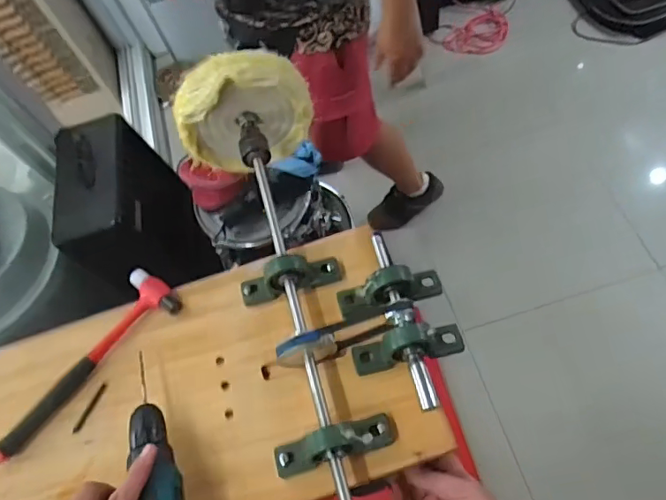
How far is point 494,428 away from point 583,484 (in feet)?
0.750

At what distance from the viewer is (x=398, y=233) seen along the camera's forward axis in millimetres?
1654

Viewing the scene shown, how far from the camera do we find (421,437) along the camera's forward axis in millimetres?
526

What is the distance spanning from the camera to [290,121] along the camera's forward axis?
0.761 m

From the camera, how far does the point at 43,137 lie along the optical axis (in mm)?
1128

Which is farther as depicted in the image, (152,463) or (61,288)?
(61,288)

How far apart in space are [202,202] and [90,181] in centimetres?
23.4

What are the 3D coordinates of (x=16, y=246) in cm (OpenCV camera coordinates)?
(-67.1, -0.7, 108.2)

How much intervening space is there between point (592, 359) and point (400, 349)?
940 millimetres

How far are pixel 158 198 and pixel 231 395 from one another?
28.16 inches

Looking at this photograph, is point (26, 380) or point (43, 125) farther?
point (43, 125)

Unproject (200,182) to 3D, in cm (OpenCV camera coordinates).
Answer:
(-27.9, -14.3, 108.0)

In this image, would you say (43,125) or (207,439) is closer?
(207,439)

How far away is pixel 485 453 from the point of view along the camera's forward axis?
4.316 feet

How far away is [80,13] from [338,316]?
6.281 ft

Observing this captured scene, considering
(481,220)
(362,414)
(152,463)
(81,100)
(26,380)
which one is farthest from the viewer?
(81,100)

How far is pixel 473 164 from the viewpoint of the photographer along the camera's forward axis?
1.707 m

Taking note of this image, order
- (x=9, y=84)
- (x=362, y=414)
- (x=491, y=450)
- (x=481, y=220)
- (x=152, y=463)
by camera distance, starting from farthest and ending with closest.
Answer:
(x=481, y=220) → (x=491, y=450) → (x=9, y=84) → (x=362, y=414) → (x=152, y=463)

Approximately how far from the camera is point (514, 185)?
5.562 feet

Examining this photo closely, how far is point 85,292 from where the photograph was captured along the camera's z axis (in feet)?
3.767

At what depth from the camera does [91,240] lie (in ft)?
3.626

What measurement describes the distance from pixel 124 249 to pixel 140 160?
0.207 metres

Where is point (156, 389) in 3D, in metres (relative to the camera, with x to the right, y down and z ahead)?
(-0.204, 0.161, 0.589)
